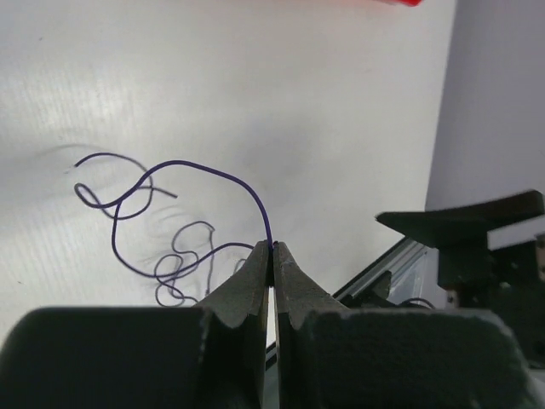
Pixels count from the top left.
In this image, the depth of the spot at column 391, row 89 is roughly 51.1 cm.
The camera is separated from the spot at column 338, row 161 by 46.3 cm.
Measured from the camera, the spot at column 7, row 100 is 19.5 cm away.
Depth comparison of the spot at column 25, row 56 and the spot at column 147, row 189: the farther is the spot at column 147, row 189.
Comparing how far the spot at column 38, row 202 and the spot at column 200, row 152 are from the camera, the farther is the spot at column 200, row 152.
